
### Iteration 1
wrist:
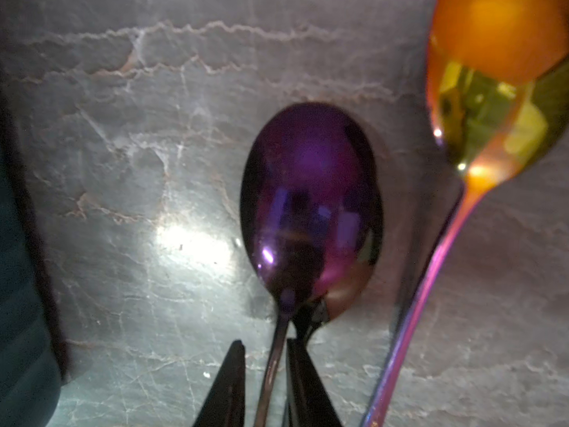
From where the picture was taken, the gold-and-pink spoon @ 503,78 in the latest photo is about 6.7 cm away.

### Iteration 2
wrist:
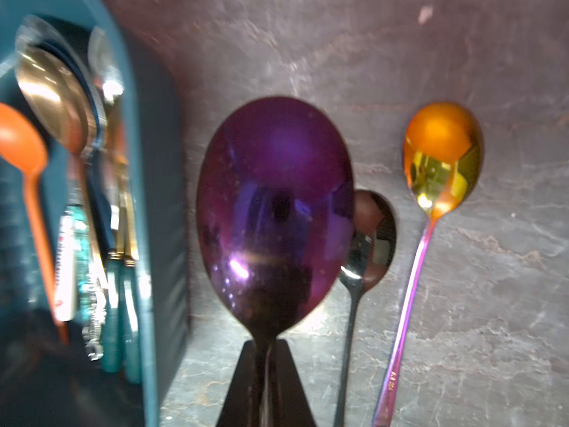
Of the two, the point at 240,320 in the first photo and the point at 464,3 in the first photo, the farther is the point at 240,320 in the first photo.
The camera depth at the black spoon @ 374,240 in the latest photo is 16.0 cm.
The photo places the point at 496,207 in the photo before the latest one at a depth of 9.0 cm.
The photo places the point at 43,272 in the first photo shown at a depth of 10.5 cm.
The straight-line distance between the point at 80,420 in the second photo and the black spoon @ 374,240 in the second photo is 21.8 cm.
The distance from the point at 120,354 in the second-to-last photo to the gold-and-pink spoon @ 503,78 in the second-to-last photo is 16.7 cm.
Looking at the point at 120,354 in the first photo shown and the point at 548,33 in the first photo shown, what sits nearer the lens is the point at 548,33 in the first photo shown.
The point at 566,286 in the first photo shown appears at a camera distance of 10.0 cm.
